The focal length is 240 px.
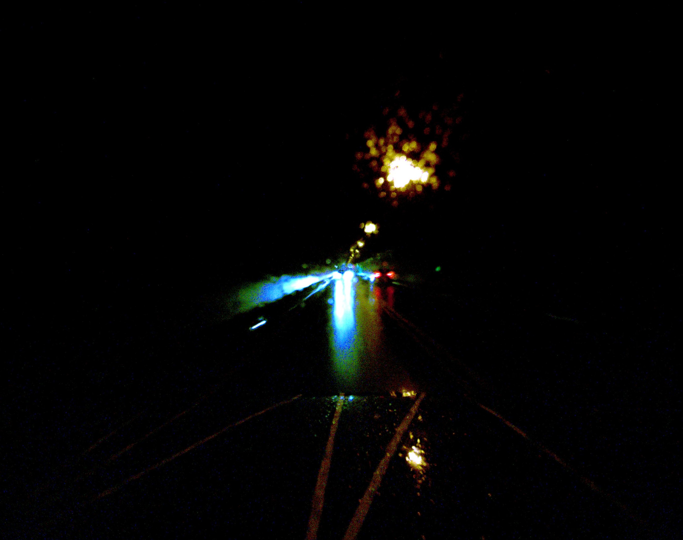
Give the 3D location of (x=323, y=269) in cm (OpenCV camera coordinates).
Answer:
(-320, -52, 3975)

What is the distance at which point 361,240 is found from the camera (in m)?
27.9

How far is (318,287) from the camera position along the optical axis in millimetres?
21773

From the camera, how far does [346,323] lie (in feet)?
24.4

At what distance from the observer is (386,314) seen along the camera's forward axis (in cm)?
867

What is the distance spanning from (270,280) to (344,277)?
26221 millimetres

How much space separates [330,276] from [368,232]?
29.5 meters

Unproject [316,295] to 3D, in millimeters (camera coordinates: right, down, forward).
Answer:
(-1731, 1500, 15626)

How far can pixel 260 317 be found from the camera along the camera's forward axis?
801 centimetres

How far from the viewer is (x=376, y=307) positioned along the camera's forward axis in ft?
33.6

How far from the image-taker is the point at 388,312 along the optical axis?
29.4 feet

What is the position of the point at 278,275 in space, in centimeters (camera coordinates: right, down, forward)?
(-343, 13, 1276)

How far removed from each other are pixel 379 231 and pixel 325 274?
20.4 m

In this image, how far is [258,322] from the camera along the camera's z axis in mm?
7283

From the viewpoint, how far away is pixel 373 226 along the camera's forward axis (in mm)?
19357
